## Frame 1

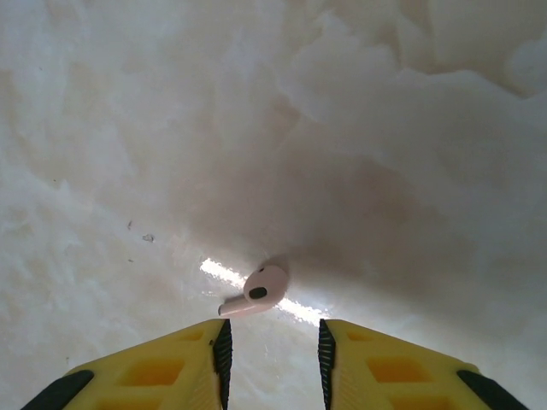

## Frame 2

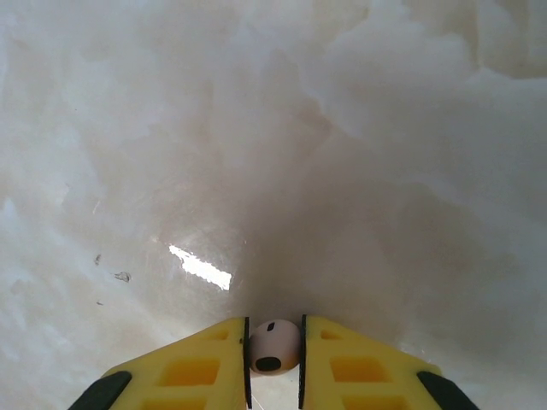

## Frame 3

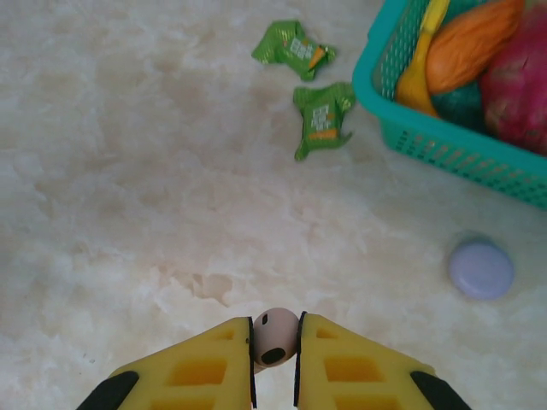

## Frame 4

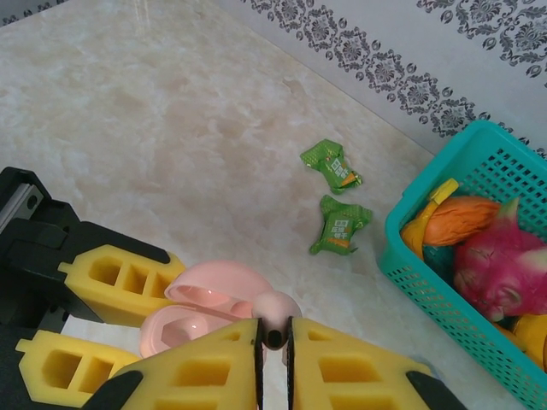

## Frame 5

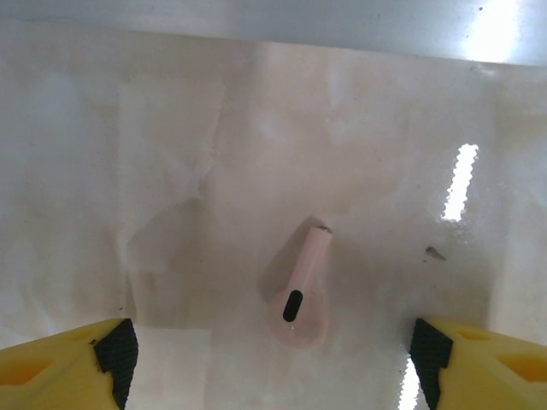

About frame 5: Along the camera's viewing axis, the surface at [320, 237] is 9cm out.
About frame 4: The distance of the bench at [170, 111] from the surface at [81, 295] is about 39cm.
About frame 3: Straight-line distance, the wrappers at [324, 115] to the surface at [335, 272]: 15cm.
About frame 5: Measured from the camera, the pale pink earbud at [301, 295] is 9cm away.
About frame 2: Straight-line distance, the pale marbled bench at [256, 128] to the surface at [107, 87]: 4cm.
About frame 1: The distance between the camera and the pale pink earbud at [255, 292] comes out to 11cm.
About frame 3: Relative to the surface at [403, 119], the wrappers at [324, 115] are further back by 10cm.
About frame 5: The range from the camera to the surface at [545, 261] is 8cm.
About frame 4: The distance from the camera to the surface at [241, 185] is 44cm.
